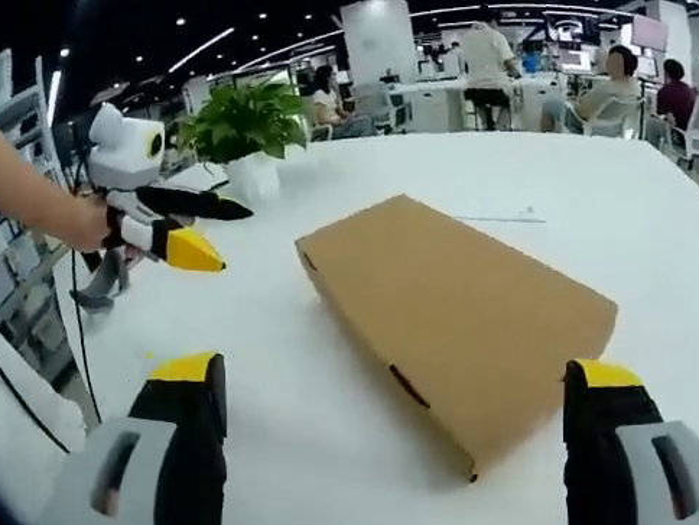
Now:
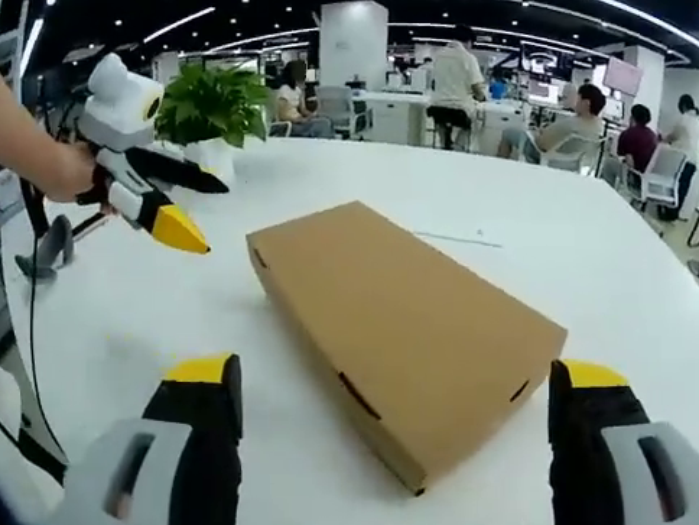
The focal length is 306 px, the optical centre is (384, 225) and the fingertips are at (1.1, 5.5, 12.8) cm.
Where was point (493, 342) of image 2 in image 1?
[541, 322]
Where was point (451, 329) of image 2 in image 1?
[498, 312]
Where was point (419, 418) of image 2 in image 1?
[468, 405]
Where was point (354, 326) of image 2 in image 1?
[402, 318]
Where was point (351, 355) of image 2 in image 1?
[400, 346]
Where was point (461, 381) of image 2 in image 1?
[510, 364]
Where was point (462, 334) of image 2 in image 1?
[510, 317]
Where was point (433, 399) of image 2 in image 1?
[482, 384]
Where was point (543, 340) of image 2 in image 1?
[594, 316]
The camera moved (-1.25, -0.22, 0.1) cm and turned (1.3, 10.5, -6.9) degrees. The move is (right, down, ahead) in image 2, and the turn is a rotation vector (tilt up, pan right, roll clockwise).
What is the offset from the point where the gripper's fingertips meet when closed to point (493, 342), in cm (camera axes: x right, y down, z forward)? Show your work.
Match in image 1: (541, 322)
Lens distortion: too large to triangulate
Depth ≈ 19.3 cm
Right of the camera ≈ 7.6 cm
Down from the camera ≈ 8.1 cm
Offset = (right, down, depth) − fingertips = (7.6, 8.1, 19.3) − (1.1, 5.5, 12.8) = (6.5, 2.6, 6.5) cm
Between the fingers? no
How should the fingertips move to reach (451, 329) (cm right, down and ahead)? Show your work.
Match in image 1: (498, 312)
Lens distortion: too large to triangulate
Depth ≈ 20.6 cm
Right of the camera ≈ 4.8 cm
Down from the camera ≈ 7.4 cm
Offset = (right, down, depth) − fingertips = (4.8, 7.4, 20.6) − (1.1, 5.5, 12.8) = (3.7, 1.9, 7.8) cm
Between the fingers? no
